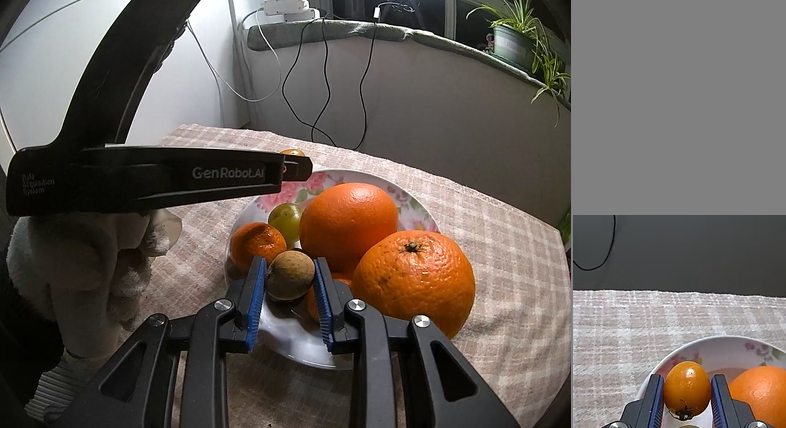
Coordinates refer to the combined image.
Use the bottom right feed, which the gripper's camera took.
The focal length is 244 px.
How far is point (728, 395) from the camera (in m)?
0.100
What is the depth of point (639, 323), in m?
0.229
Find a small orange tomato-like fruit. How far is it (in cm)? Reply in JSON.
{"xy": [687, 389], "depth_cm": 10.7}
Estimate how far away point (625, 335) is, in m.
0.216
